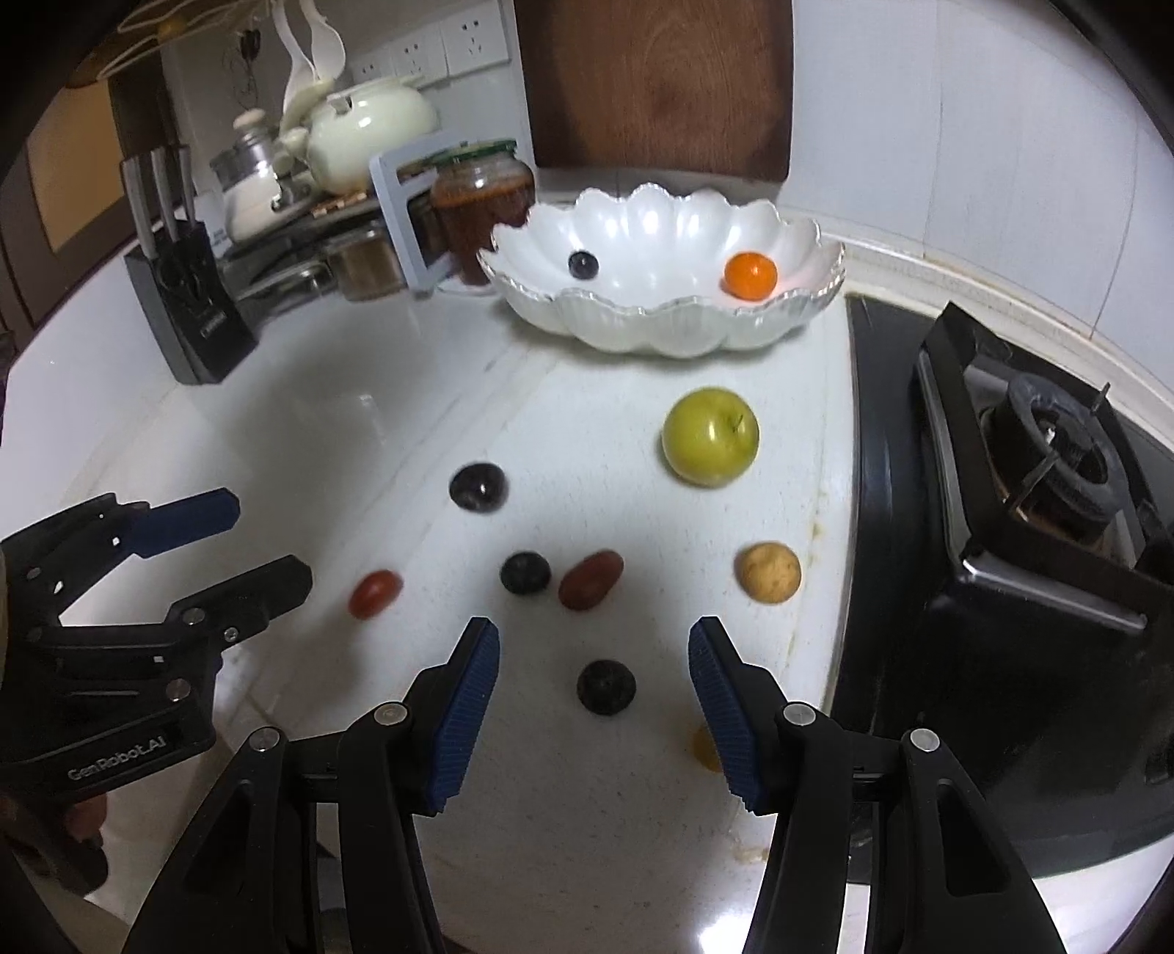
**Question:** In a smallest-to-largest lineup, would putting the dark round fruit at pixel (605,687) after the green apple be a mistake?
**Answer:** yes

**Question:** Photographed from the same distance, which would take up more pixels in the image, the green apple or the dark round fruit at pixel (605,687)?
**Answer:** the green apple

